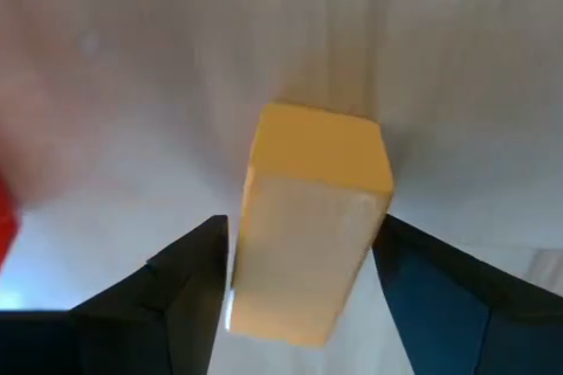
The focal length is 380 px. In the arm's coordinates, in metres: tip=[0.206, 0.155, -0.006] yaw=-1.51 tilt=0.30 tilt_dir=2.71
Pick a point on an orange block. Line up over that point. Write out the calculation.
Orange block: at (310, 235)
Where the gripper would land: (305, 234)
Gap right in the image ≈ 0.002 m
Gap up in the image ≈ 0.019 m
Image right, in the arm's axes = (cos(yaw), sin(yaw)) = (cos(-1.51), sin(-1.51)) = (0.061, -0.998)
Image up, in the arm's axes = (-sin(yaw), cos(yaw)) = (0.998, 0.061)
Move = gap right × image right + gap up × image up = 0.002 × (0.061, -0.998) + 0.019 × (0.998, 0.061) = (0.019, -0.001) m
Target = tip + move = (0.206, 0.155) + (0.019, -0.001) = (0.225, 0.154) m
Distance to move = √(0.019² + (-0.001)²) = 0.019 m
Lined up already (within 0.02 m)? 0.019 < 0.02, so yes
